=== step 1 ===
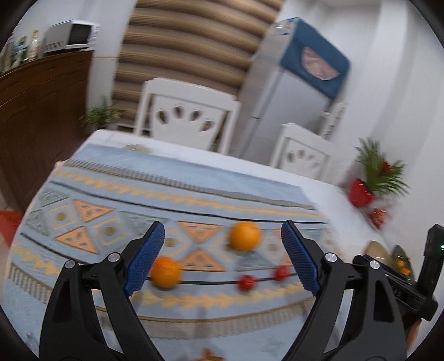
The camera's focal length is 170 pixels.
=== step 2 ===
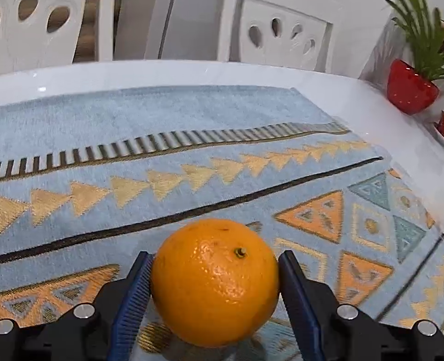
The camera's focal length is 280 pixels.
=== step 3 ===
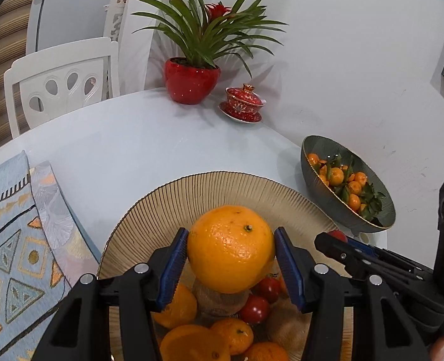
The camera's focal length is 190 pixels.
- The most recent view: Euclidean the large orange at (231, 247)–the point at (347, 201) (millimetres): 331
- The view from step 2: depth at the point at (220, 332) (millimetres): 92
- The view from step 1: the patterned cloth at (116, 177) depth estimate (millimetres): 303
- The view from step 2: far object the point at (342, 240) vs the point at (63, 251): point at (342, 240)
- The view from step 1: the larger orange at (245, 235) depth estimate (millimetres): 271
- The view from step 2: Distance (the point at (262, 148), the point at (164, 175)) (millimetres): 101
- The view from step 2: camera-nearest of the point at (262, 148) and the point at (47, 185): point at (47, 185)
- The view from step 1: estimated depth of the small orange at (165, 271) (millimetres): 188
